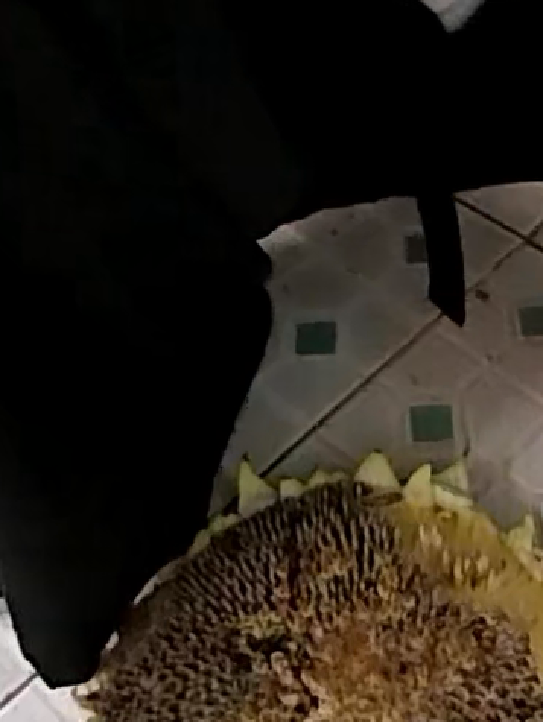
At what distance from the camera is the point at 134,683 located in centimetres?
38.4

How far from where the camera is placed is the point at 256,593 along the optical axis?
15.35 inches

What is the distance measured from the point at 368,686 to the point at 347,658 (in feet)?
0.05

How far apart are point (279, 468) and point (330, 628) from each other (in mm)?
144

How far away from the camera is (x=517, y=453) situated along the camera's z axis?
48.8 centimetres

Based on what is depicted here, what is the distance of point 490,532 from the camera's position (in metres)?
0.43

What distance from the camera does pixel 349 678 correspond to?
0.36 meters

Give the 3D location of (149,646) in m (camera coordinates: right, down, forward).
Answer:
(-0.053, 0.127, 0.391)

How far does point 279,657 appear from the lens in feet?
1.22

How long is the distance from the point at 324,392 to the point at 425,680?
0.22m

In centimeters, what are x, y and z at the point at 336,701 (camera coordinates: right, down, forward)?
(2.7, 14.1, 35.7)

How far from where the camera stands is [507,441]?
49.4cm

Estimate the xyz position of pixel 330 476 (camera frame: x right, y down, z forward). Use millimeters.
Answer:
(30, 59, 444)

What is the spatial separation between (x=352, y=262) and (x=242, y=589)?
0.833 ft

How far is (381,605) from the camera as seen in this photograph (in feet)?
1.23

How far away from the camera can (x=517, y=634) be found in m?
0.36

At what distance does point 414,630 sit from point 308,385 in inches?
8.09
